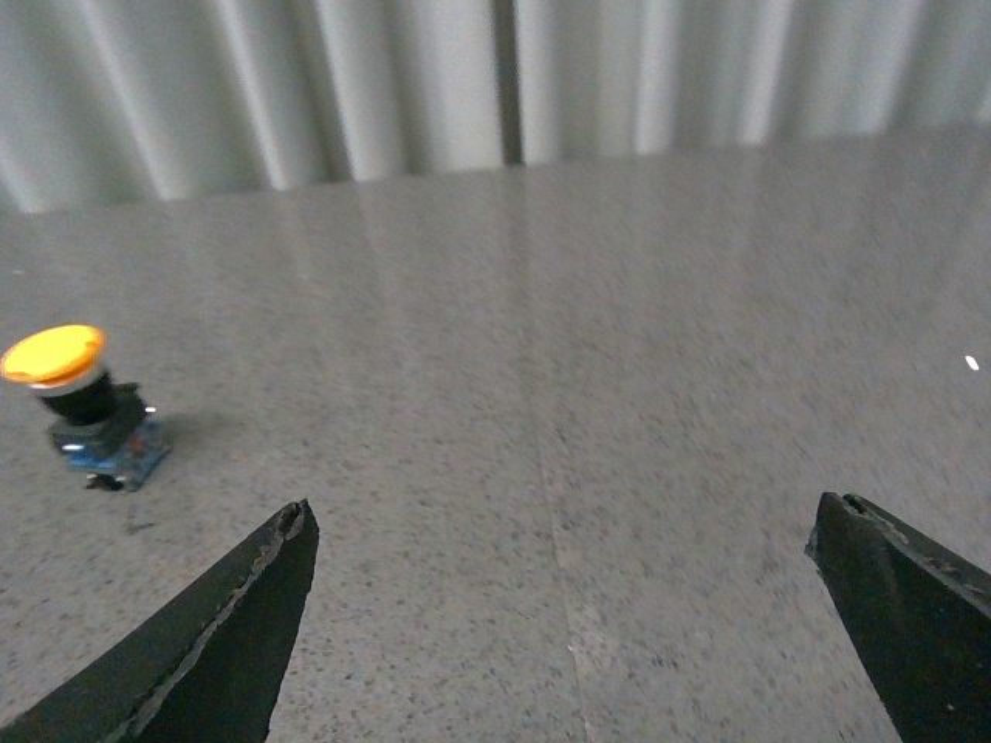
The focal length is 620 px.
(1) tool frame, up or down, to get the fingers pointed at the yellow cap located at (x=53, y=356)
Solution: Down
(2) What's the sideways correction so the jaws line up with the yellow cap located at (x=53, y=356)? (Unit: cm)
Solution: Left by 19.9 centimeters
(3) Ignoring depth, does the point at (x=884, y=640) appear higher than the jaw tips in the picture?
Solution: No
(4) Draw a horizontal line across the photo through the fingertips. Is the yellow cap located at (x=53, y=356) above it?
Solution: Yes
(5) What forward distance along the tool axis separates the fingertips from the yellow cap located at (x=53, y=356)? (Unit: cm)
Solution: 15.5 centimeters
